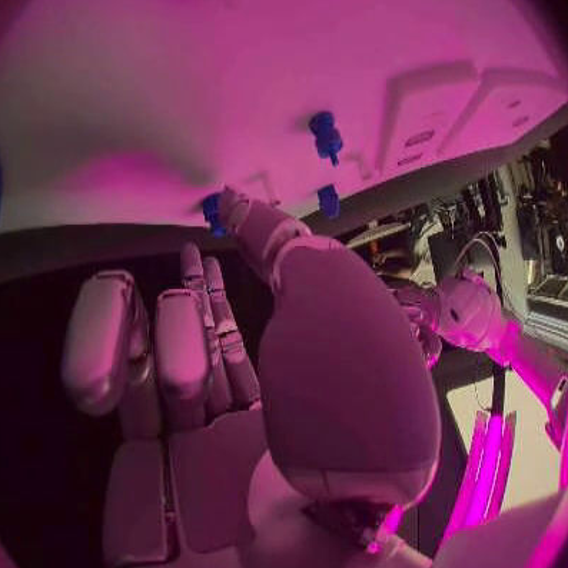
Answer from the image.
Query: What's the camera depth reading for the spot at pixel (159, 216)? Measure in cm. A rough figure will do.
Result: 12 centimetres.
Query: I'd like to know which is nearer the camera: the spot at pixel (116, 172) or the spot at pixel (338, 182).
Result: The spot at pixel (116, 172).
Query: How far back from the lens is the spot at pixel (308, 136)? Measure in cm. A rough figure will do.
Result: 10 centimetres.
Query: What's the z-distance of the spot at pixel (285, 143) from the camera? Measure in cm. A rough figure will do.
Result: 10 centimetres.
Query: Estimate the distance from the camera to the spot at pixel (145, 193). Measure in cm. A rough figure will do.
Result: 8 centimetres.
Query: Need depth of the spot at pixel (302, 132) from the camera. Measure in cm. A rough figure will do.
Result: 9 centimetres.
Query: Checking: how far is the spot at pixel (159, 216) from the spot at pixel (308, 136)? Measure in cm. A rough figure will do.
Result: 11 centimetres.
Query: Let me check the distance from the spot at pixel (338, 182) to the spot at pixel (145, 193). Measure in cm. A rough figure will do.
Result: 16 centimetres.
